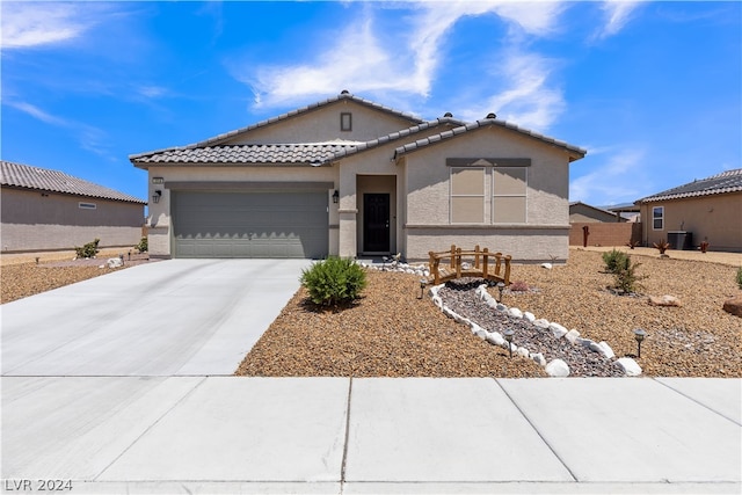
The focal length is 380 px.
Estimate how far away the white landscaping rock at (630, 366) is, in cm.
452.3
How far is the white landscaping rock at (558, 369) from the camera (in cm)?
449.6
